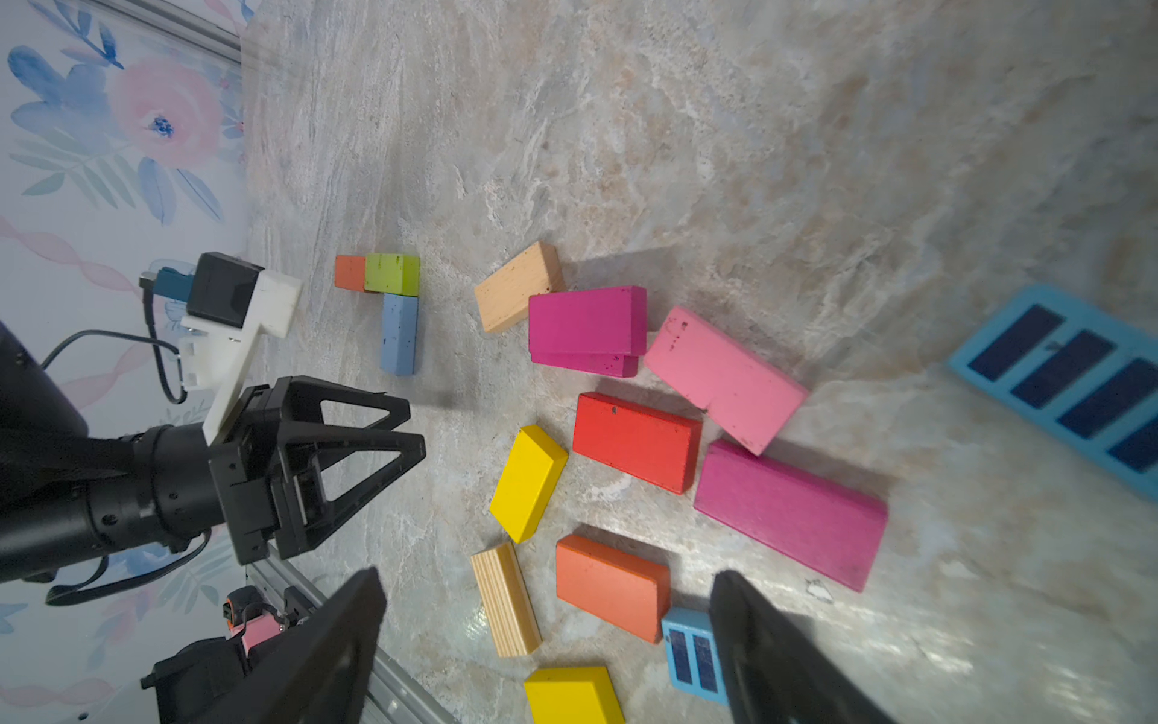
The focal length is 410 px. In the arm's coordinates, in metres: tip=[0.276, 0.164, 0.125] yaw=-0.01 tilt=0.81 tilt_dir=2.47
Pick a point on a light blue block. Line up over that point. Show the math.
Light blue block: at (399, 336)
Going straight down, the gripper lands at: (706, 491)
Error right in the image: about -0.242 m
Error up in the image: about 0.069 m
Image right, in the arm's axes = (cos(yaw), sin(yaw)) = (cos(-0.01), sin(-0.01)) = (1.000, -0.010)
Image up, in the arm's axes = (-sin(yaw), cos(yaw)) = (0.010, 1.000)
Move = error right * image right + error up * image up = -0.242 * (1.000, -0.010) + 0.069 * (0.010, 1.000) = (-0.241, 0.071) m
Target = tip + move = (0.276, 0.164) + (-0.241, 0.071) = (0.035, 0.235) m
Length of the move = sqrt((-0.241)^2 + 0.071^2) = 0.251 m
Lined up before moving (within 0.02 m)? 0.251 >= 0.02, so no
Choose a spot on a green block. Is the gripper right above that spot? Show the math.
Green block: at (392, 273)
Going straight down, the gripper lands at: (706, 491)
Error right in the image: about -0.248 m
Error up in the image: about 0.116 m
Image right, in the arm's axes = (cos(yaw), sin(yaw)) = (cos(-0.01), sin(-0.01)) = (1.000, -0.010)
Image up, in the arm's axes = (-sin(yaw), cos(yaw)) = (0.010, 1.000)
Move = error right * image right + error up * image up = -0.248 * (1.000, -0.010) + 0.116 * (0.010, 1.000) = (-0.247, 0.118) m
Target = tip + move = (0.276, 0.164) + (-0.247, 0.118) = (0.029, 0.282) m
Length of the move = sqrt((-0.247)^2 + 0.118^2) = 0.274 m
Lined up (within 0.02 m)? 0.274 >= 0.02, so no
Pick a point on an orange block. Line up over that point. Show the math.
Orange block: at (350, 273)
Going straight down, the gripper lands at: (706, 491)
Error right in the image: about -0.322 m
Error up in the image: about 0.125 m
Image right, in the arm's axes = (cos(yaw), sin(yaw)) = (cos(-0.01), sin(-0.01)) = (1.000, -0.010)
Image up, in the arm's axes = (-sin(yaw), cos(yaw)) = (0.010, 1.000)
Move = error right * image right + error up * image up = -0.322 * (1.000, -0.010) + 0.125 * (0.010, 1.000) = (-0.321, 0.128) m
Target = tip + move = (0.276, 0.164) + (-0.321, 0.128) = (-0.045, 0.292) m
Length of the move = sqrt((-0.321)^2 + 0.128^2) = 0.346 m
Lined up before moving (within 0.02 m)? 0.346 >= 0.02, so no
